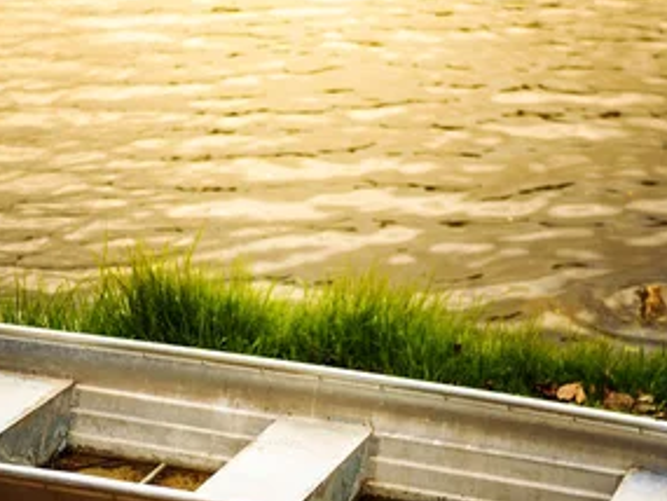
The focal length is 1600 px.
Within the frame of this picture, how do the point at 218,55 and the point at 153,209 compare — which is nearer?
the point at 153,209

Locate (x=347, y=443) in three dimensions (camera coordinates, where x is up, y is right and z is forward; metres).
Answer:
(-0.87, 0.06, 7.15)

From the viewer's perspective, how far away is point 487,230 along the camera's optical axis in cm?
1326

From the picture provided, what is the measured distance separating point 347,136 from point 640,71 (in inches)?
142

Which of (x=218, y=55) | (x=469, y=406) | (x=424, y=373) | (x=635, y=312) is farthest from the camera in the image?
(x=218, y=55)

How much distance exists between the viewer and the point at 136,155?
49.5ft

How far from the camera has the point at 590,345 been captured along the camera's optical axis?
32.3 ft

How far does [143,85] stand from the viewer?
55.5ft

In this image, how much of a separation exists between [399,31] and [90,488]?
42.2 ft

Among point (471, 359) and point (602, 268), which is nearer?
point (471, 359)

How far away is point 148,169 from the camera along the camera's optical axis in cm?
1471

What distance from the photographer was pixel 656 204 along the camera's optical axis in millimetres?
13826

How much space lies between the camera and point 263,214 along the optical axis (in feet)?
45.0

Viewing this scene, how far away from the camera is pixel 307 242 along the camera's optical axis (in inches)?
515

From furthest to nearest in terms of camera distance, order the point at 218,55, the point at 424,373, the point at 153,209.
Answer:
the point at 218,55, the point at 153,209, the point at 424,373

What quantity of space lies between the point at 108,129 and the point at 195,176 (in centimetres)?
160

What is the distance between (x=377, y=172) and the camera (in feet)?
47.9

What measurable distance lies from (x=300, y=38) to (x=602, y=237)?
21.4ft

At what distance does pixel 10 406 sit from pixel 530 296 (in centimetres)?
534

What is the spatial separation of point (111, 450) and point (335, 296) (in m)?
2.19

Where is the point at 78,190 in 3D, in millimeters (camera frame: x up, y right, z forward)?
(532, -2276, 14197)

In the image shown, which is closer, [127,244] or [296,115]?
[127,244]

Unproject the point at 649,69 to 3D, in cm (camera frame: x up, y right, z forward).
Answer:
(194, 338, 1722)
